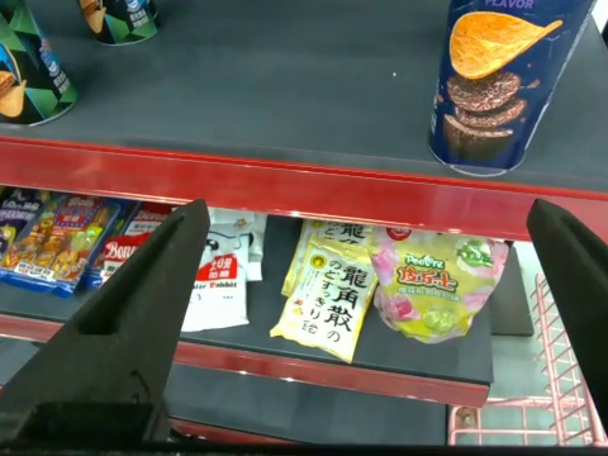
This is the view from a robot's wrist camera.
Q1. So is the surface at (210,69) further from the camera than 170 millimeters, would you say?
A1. Yes

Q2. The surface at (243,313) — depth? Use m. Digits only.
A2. 0.643

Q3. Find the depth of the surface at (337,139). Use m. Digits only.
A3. 0.279

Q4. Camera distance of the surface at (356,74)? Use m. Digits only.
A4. 0.336

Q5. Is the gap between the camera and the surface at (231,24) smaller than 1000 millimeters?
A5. Yes

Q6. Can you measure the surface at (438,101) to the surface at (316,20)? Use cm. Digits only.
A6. 22.2

